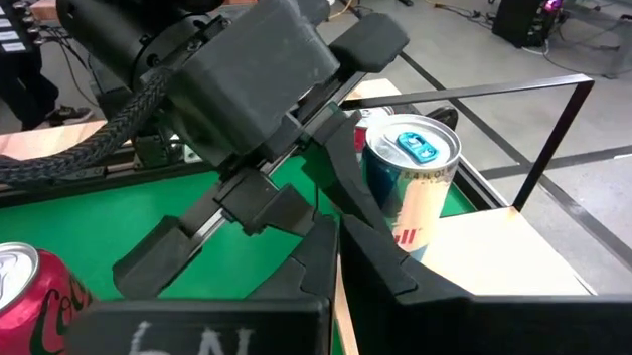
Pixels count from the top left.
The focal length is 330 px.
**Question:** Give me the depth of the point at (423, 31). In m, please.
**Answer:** 3.2

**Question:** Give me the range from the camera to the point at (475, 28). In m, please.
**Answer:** 3.2

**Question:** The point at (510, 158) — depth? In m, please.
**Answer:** 1.8

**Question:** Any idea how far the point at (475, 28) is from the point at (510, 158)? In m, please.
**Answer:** 2.1

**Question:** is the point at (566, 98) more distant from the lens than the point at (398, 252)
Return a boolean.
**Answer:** true

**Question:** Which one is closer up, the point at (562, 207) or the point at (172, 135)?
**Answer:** point at (172, 135)

